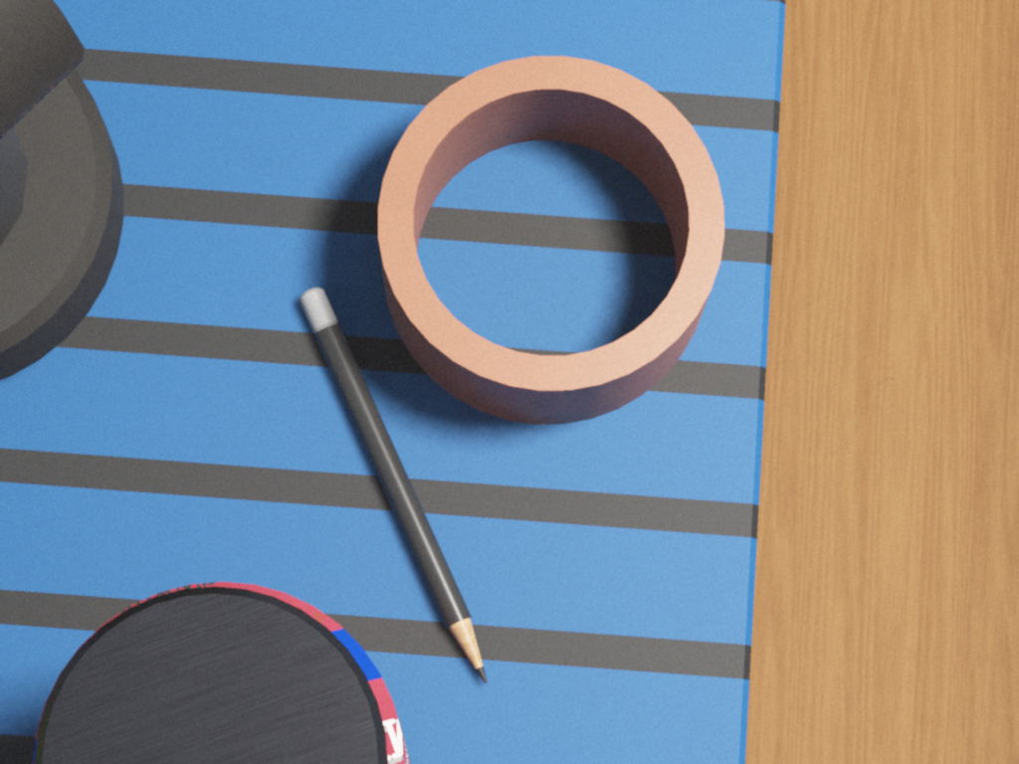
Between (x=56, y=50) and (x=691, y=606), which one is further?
(x=691, y=606)

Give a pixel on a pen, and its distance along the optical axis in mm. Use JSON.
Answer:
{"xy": [391, 473], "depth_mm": 752}

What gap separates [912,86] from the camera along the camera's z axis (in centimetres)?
143.4

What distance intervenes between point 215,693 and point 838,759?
794 mm

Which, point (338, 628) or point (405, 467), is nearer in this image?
point (338, 628)

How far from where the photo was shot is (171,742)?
0.607 meters

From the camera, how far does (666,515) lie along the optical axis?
2.489 feet

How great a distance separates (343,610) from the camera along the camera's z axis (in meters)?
0.751

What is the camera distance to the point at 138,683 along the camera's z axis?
60.9 centimetres

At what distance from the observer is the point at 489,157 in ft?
2.559

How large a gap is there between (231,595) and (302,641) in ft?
0.064

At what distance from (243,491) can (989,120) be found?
30.35 inches

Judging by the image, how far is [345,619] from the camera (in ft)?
2.464

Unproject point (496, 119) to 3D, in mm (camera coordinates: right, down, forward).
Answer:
(-4, -74, 752)

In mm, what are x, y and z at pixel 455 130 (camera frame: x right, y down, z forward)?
(-15, -70, 736)

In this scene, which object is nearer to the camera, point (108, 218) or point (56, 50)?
point (56, 50)

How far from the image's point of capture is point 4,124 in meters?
0.639
